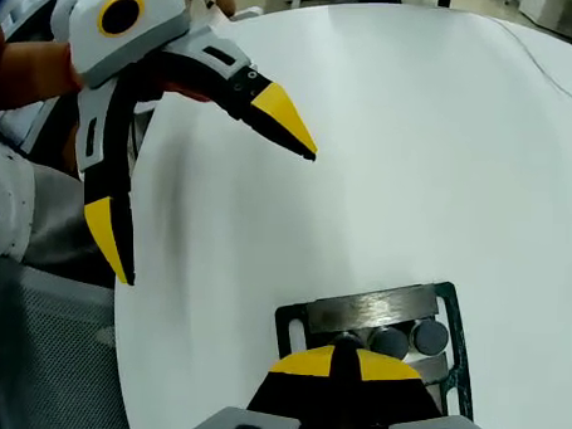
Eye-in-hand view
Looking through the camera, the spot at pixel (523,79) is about 23.9 centimeters away.
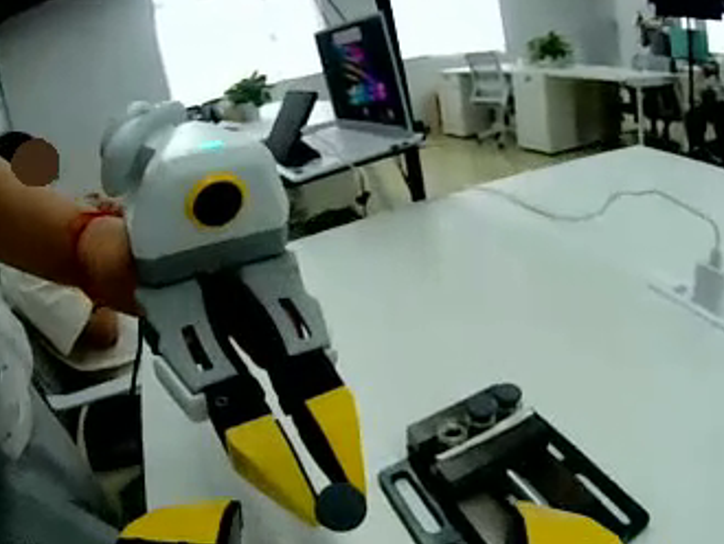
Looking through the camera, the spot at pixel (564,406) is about 34.8 centimeters away.
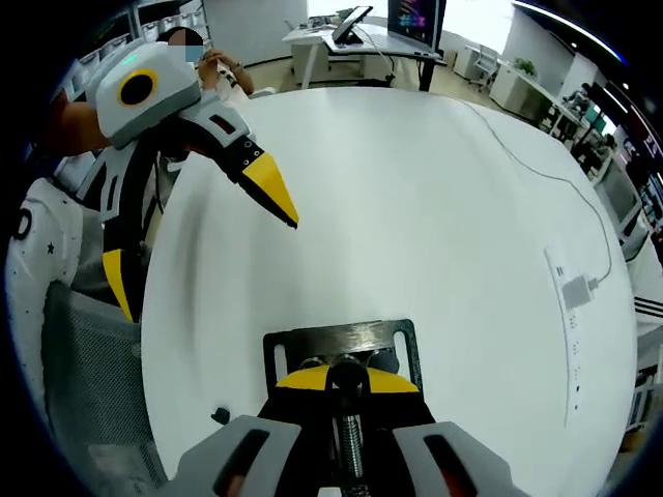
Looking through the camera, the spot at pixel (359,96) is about 36.5 centimeters away.
